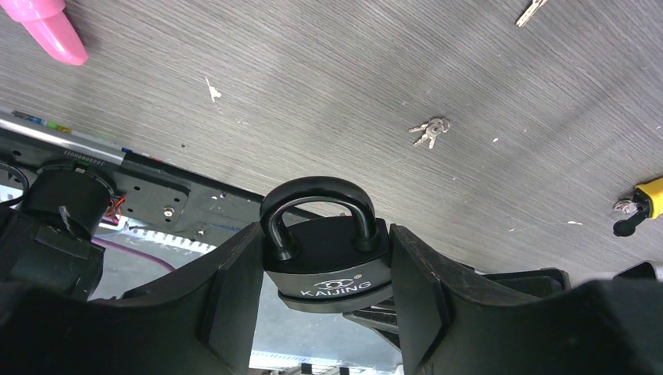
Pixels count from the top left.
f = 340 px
1. What's the z-distance of the point at (605, 312) from the camera?
3.5 centimetres
2. What's the z-distance of the point at (231, 231) from the camera?
42.2 centimetres
3. What's the z-distance of the point at (596, 196) from the camera?
43.0 centimetres
4. What's the z-distance of the point at (231, 315) from the camera?
9.4 centimetres
5. What's the z-distance of the point at (618, 73) from the camera?
30.1 centimetres
6. What's the z-distance of the point at (562, 219) from the camera?
46.4 centimetres
